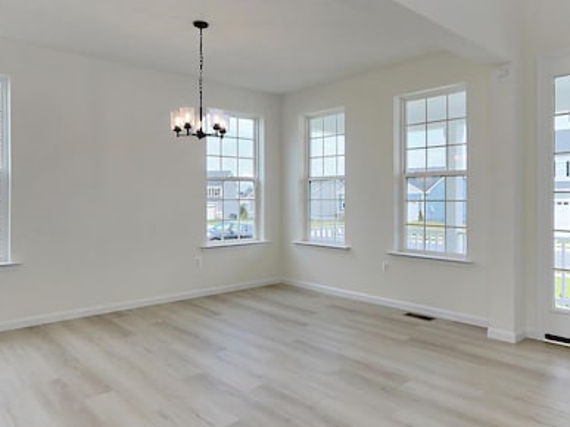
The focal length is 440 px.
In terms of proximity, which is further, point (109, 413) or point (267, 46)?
point (267, 46)

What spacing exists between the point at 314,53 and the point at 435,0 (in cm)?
202

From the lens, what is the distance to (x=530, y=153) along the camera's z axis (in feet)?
11.9

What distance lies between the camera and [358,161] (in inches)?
212

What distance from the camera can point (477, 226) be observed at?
416cm

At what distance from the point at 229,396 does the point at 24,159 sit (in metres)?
3.33

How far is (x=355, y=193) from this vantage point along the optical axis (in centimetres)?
545

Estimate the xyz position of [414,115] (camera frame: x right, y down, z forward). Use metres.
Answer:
(1.49, -1.13, 4.86)

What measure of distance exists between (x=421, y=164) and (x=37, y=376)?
393 centimetres

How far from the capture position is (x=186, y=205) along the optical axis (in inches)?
227

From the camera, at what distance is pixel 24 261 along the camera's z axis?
15.7 feet

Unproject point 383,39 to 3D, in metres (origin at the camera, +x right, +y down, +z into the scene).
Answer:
(0.95, -1.67, 4.07)

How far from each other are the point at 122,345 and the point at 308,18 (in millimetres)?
3225

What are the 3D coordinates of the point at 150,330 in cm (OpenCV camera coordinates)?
(-125, 111, 448)

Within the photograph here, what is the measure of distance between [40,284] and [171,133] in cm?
215

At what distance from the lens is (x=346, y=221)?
5.60m

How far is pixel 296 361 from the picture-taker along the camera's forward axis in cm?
347

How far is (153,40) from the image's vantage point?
4.42m

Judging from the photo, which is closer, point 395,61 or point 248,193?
point 395,61

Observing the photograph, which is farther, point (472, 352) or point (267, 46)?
point (267, 46)

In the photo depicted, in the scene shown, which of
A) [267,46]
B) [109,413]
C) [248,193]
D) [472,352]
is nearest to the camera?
[109,413]

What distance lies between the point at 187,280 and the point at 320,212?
1.93 metres

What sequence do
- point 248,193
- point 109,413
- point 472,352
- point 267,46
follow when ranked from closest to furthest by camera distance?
1. point 109,413
2. point 472,352
3. point 267,46
4. point 248,193
